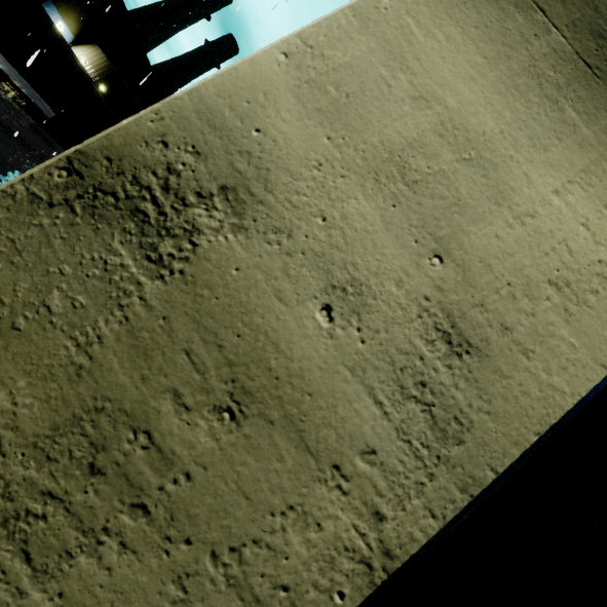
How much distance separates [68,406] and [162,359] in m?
0.16

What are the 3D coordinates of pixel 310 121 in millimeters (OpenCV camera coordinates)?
(14, -357, 635)

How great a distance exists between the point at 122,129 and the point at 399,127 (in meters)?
0.53

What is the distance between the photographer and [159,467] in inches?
20.9

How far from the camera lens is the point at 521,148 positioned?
67 cm

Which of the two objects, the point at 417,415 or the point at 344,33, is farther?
the point at 344,33

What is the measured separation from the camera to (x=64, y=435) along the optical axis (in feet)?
1.72

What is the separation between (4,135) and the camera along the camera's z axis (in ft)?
41.5

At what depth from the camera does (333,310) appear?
589 millimetres

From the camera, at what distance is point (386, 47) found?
2.21 ft

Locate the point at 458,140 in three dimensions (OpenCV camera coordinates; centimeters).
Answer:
(32, -33, 66)

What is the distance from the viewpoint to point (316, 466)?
1.81 ft

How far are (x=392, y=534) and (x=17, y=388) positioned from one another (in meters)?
0.65

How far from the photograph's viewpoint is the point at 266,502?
54 centimetres

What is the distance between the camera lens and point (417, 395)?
582 mm

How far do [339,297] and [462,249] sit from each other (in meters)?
0.26

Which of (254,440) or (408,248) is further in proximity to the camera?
(408,248)

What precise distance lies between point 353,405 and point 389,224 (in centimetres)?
34

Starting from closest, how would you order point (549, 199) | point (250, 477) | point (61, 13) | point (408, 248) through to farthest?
1. point (250, 477)
2. point (408, 248)
3. point (549, 199)
4. point (61, 13)

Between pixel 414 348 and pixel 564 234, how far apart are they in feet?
1.29

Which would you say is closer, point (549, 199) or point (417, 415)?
point (417, 415)

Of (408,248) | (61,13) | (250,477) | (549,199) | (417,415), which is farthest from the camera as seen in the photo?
(61,13)

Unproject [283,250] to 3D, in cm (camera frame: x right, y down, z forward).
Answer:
(-4, -10, 60)
